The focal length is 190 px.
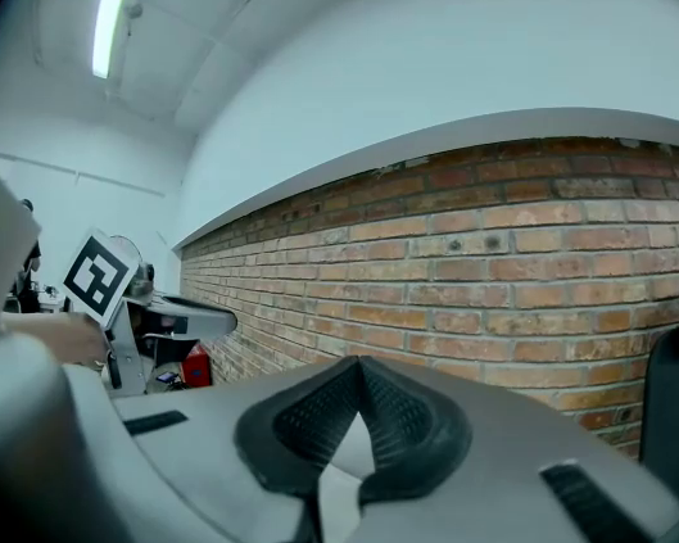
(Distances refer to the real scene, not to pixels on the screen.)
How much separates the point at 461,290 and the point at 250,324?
34.74 inches

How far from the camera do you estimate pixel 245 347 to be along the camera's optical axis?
36.11 inches

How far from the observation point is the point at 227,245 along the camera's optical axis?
113.6cm

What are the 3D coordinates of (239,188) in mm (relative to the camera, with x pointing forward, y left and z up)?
(786, 457, 365)

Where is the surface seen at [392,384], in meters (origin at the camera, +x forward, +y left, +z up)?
(0.077, -0.022, -0.050)

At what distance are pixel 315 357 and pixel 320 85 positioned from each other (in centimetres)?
93.4

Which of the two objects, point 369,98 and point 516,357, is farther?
point 369,98

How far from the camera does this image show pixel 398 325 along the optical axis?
461mm

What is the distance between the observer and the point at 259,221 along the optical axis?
905 millimetres

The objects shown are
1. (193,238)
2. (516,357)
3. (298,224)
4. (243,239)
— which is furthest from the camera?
(193,238)

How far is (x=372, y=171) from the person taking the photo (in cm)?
52.9

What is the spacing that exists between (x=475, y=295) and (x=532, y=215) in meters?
0.22

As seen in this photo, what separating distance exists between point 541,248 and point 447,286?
221 mm

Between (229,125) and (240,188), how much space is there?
86.0 cm

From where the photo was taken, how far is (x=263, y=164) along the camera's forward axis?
0.66 m

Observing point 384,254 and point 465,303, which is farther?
point 384,254

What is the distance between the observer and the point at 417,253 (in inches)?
17.36

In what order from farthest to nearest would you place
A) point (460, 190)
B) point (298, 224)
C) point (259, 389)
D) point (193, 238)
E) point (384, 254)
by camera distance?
point (193, 238) > point (298, 224) > point (384, 254) > point (460, 190) > point (259, 389)

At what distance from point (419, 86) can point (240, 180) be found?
79.3cm

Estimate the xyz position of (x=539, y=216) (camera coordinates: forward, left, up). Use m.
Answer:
(0.270, -0.414, 0.109)

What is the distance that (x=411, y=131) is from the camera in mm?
316

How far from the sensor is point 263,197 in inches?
27.40

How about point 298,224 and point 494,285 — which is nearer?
point 494,285
